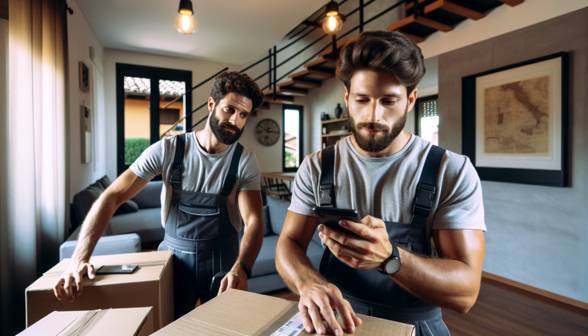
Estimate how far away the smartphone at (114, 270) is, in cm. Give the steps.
Opposite edges: (96, 270), (137, 269)
Physical size across the line of sight ≈ 15.1 cm
Apparent size = √((137 − 96)² + (270 − 269)²) = 41 px
Focal length ≈ 310 px
Depth = focal length × physical size / apparent size = 310 × 15.1 / 41 = 114.2 cm
